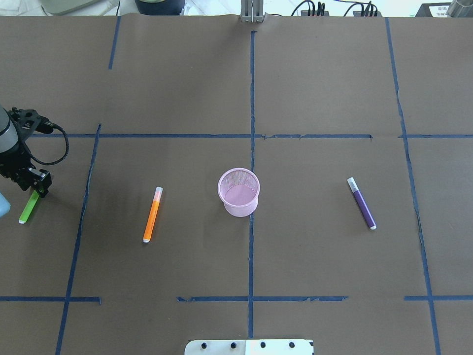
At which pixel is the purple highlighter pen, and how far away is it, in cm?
(361, 203), 82.7 cm
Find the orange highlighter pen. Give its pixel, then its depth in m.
(150, 224), 0.803 m
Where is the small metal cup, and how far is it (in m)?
(457, 8), 1.075 m
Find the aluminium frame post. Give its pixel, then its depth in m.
(252, 11), 0.996 m
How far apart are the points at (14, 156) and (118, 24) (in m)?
0.534
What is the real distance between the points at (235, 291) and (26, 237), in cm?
50.2
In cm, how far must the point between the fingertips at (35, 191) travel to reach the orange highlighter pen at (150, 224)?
29.8
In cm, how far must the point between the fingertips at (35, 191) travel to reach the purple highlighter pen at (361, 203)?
78.6
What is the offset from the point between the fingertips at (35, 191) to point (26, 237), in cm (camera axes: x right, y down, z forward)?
0.1, 10.6, -3.3
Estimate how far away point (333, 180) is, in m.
0.858
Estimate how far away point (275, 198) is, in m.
0.838
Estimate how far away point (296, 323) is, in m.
0.739
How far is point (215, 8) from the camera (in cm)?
118.9
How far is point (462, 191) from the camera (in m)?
0.852
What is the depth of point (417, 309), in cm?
75.2
